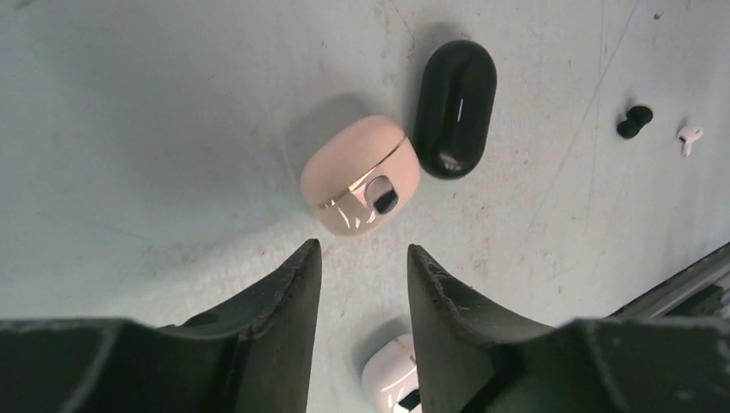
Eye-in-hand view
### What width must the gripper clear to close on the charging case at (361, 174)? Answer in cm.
approx. 5 centimeters

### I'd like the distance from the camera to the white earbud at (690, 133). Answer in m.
approx. 0.32 meters

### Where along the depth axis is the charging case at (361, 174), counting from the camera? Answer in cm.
approx. 15 centimeters

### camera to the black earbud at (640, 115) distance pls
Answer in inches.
approx. 11 inches

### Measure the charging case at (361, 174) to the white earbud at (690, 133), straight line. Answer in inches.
approx. 13 inches

